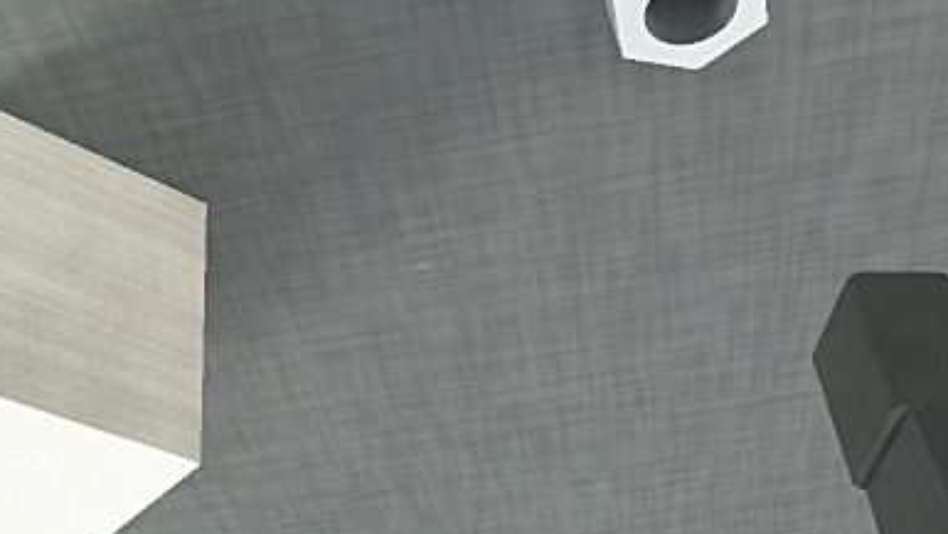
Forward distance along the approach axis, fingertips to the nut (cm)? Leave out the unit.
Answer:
6.1
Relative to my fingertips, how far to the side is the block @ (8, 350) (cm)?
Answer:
left: 4.1
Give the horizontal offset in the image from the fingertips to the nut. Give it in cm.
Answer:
right: 4.9
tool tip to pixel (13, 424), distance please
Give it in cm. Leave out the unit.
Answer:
5.9
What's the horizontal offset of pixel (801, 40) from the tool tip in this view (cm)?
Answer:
right: 6.8
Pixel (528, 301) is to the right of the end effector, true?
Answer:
yes
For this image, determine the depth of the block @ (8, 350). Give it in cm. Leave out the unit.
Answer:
15.7
